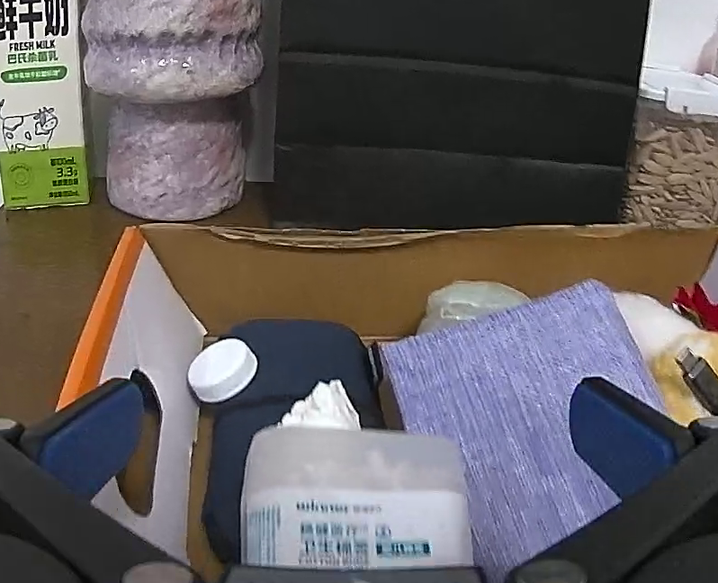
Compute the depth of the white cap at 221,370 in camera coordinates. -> Somewhere near 277 millimetres.
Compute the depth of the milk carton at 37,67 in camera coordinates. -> Somewhere near 435 millimetres.
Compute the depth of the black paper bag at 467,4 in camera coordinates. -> Somewhere near 412 millimetres.
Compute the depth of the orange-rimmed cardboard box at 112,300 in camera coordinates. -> Somewhere near 251 millimetres.
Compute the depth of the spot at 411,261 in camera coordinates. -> Somewhere near 336 millimetres.
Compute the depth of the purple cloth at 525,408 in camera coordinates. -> Somewhere near 246 millimetres.
